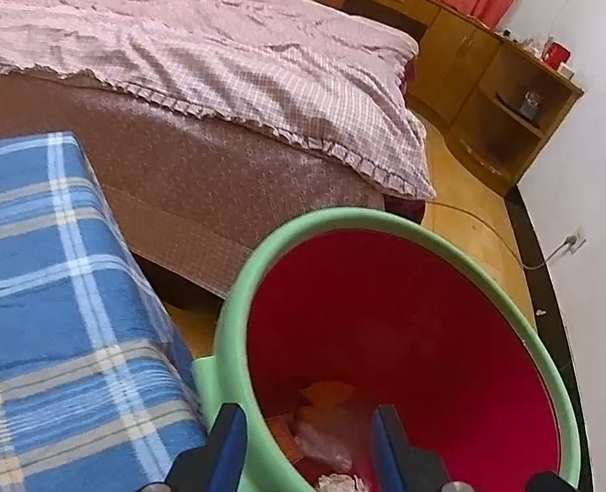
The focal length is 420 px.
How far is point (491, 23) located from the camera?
2.548 m

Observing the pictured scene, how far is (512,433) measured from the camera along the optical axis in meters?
0.263

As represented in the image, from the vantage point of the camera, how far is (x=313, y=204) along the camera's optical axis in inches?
25.79

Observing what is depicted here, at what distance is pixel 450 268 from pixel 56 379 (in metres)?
0.282

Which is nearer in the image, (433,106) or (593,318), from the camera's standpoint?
(593,318)

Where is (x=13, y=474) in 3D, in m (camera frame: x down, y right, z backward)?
(0.090, -0.125, -0.123)

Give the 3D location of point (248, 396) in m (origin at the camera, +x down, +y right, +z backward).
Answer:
(0.065, -0.024, -0.171)

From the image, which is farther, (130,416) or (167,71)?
(167,71)

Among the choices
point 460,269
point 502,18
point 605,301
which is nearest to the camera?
point 460,269

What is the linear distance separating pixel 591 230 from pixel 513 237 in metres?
0.553

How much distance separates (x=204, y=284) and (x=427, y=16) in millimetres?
2553

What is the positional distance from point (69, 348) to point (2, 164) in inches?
7.21

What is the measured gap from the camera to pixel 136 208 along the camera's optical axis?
0.707 meters

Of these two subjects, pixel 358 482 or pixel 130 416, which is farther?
pixel 358 482

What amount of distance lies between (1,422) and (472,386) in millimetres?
342

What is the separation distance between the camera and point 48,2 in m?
0.862

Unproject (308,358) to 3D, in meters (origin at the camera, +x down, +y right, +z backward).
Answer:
(0.108, 0.005, -0.388)

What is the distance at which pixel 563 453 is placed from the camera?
204mm

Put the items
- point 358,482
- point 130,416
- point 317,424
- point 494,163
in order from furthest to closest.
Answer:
1. point 494,163
2. point 317,424
3. point 358,482
4. point 130,416

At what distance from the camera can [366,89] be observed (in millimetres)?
725

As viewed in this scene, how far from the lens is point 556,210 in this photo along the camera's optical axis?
1615 millimetres

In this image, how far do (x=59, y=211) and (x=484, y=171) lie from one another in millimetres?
2336

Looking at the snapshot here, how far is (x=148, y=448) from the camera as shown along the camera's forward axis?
157 millimetres
